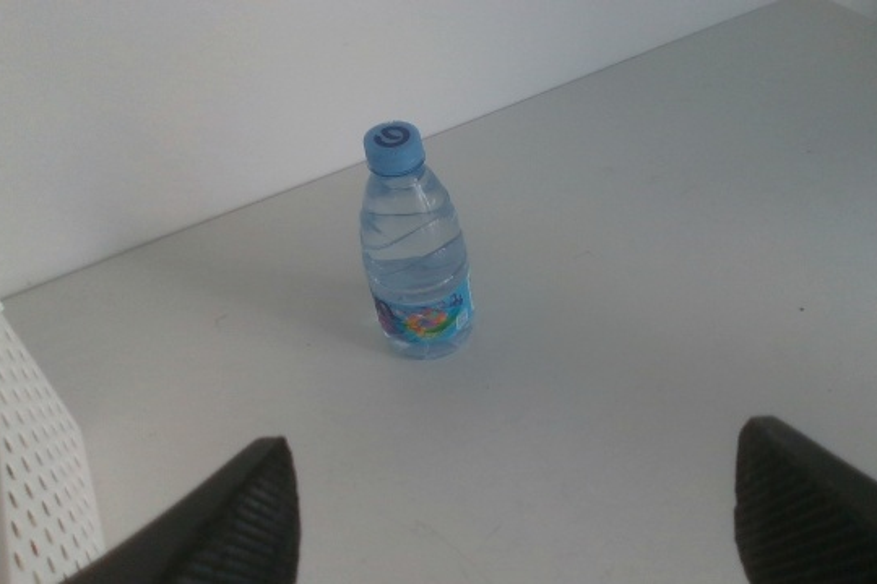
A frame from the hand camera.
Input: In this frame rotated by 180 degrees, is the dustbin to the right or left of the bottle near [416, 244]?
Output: right
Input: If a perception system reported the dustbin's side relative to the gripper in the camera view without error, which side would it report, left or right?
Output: left
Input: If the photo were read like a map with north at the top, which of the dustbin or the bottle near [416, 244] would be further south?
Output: the dustbin
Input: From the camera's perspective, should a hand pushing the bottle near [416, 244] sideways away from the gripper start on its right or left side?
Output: right
